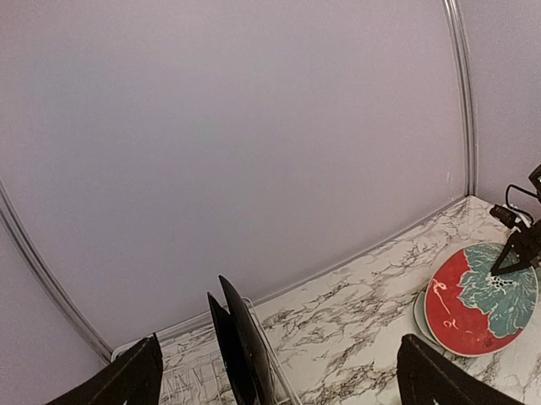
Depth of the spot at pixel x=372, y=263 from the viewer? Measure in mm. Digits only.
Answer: 668
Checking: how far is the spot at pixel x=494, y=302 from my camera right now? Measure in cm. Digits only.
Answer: 38.9
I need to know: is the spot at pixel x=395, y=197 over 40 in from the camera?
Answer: No.
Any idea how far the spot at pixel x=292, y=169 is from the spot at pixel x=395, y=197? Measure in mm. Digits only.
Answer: 309
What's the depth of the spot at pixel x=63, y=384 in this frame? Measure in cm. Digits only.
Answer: 39.0
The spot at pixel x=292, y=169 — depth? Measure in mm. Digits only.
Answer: 597
